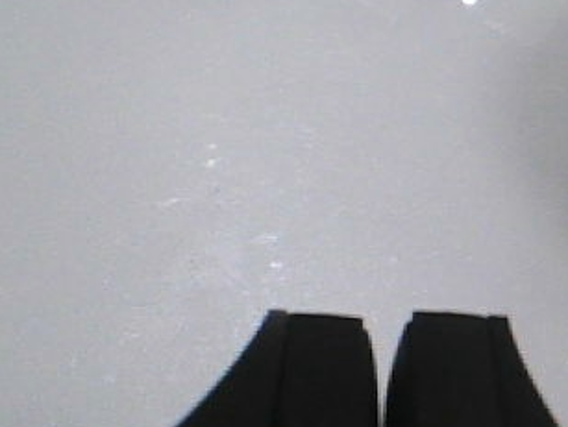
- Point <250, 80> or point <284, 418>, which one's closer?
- Point <284, 418>.
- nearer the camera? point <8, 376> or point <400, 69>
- Point <8, 376>.
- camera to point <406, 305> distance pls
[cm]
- Approximately 39.8 centimetres.
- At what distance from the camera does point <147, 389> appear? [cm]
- Approximately 37.5 centimetres.
